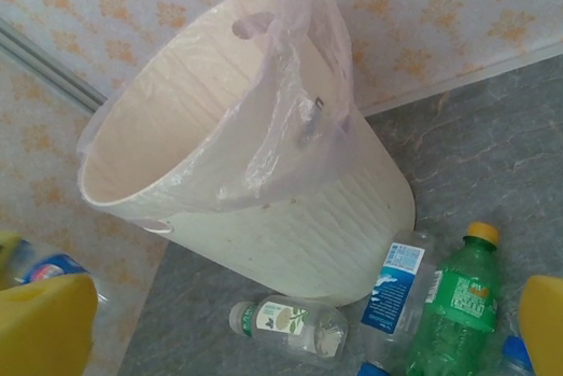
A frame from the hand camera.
If a reach ended at the held bottle near <40, 265> instead of the green bottle near <456, 308>, which way must the arm go to fix it, left or right?
A: right B: left
A
To shift the view from the held bottle near <40, 265> toward the green bottle near <456, 308>, should the camera pan right or left?
A: left B: right
B
